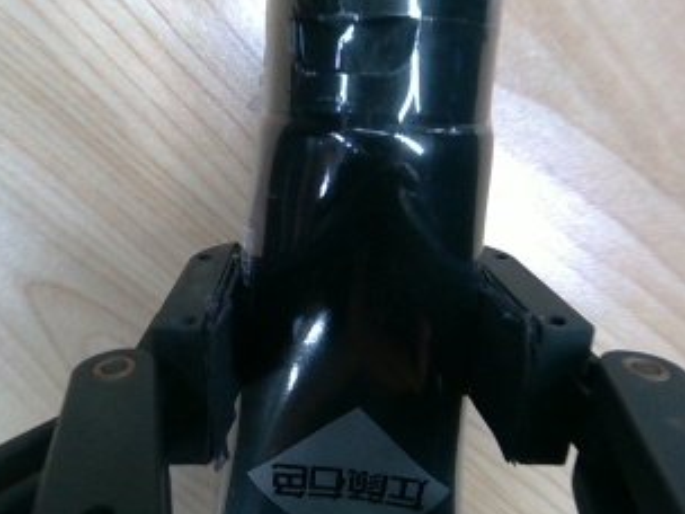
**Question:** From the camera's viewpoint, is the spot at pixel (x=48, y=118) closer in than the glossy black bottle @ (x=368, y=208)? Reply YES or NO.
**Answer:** NO

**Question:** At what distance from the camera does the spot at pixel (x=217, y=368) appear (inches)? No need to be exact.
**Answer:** 3 in

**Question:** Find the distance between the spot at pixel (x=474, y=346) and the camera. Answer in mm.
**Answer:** 84 mm

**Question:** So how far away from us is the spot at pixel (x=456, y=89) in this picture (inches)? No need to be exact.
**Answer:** 3 in

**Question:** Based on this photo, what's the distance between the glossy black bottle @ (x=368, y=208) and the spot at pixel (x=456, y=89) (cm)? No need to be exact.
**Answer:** 2 cm

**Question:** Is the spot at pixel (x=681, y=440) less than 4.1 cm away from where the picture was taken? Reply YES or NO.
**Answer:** NO

